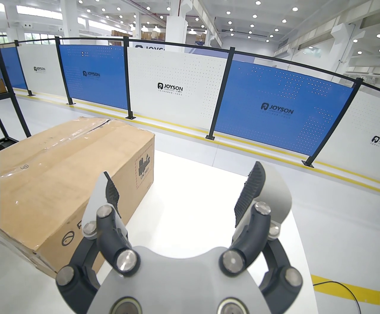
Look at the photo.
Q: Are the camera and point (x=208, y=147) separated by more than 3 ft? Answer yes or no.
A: yes
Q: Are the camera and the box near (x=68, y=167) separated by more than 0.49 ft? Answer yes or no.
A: yes
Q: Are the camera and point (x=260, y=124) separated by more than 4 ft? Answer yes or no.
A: yes
